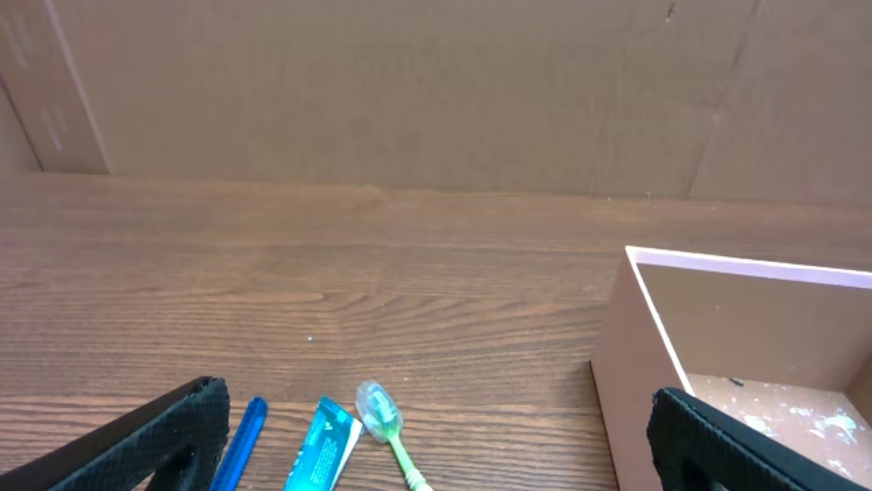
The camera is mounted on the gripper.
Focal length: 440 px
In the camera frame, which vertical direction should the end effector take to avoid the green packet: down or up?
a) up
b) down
a
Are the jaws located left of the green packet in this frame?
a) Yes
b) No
b
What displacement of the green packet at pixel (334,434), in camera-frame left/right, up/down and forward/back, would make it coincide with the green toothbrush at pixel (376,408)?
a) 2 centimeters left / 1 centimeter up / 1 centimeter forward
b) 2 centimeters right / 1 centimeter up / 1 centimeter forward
b
